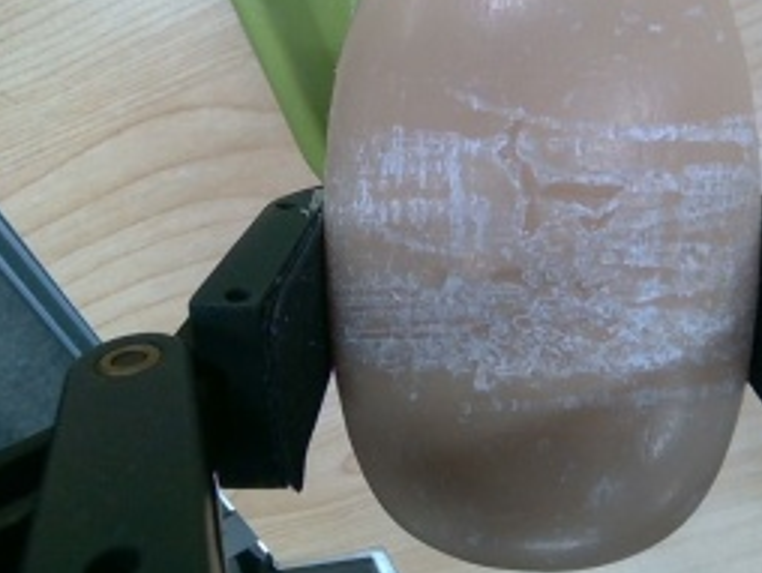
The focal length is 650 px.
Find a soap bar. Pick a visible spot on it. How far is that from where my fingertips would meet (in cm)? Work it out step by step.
Where the fingertips would meet: pixel (520, 268), depth ≈ 11.4 cm
Soap bar: pixel (541, 184), depth ≈ 7.0 cm
Ahead = object depth - fingertip depth = 7.0 - 11.4 = -4.4 cm
Right of the fingertips ≈ -0.1 cm
Down from the fingertips ≈ -1.2 cm
Total distance = √(ahead² + right² + down²) = √((-4.4)² + (-0.1)² + (-1.2)²) = 4.6 cm
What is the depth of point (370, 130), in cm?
7.3
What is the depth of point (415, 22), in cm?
7.3
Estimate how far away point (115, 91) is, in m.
0.17
